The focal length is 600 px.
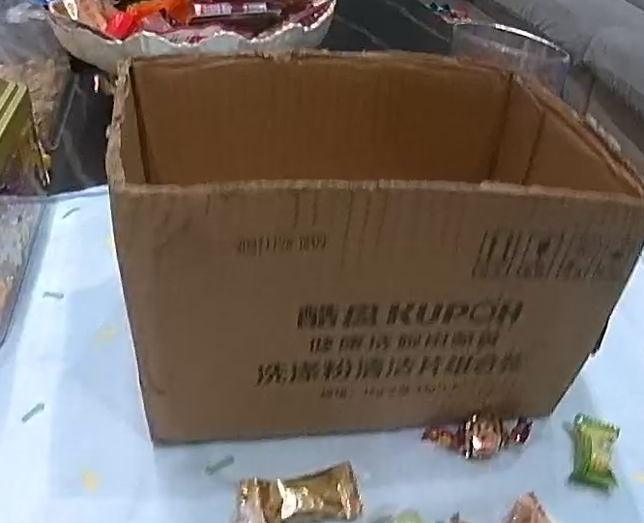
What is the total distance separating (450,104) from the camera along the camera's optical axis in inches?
13.82

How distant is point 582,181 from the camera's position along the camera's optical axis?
11.72 inches

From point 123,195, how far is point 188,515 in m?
0.157

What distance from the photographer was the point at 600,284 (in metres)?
0.258

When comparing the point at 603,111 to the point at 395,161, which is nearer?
the point at 395,161

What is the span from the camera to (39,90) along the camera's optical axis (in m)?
0.578

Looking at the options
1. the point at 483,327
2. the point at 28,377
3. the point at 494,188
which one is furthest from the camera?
the point at 28,377

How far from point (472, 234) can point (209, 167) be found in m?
0.177

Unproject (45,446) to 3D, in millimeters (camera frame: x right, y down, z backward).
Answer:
(-143, 94, -275)

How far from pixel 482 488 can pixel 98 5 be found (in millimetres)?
508

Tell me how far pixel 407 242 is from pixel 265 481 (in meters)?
0.133

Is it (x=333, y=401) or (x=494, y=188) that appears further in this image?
(x=333, y=401)

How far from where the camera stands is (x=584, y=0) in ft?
4.538

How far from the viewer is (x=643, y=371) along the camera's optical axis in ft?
1.221

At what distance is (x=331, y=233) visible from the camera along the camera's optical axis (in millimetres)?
214

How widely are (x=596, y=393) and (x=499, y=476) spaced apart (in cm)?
10.4

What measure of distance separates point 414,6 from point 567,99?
2.080 ft

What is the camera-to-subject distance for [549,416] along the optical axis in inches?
13.06

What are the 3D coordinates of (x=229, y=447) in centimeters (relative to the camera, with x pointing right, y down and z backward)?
(-4.6, 9.4, -28.9)

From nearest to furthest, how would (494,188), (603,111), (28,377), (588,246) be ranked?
(494,188), (588,246), (28,377), (603,111)

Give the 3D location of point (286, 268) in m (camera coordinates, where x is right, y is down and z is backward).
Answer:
(-0.013, 0.003, -0.220)

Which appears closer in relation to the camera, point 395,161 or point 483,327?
point 483,327

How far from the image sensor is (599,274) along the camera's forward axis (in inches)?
9.92
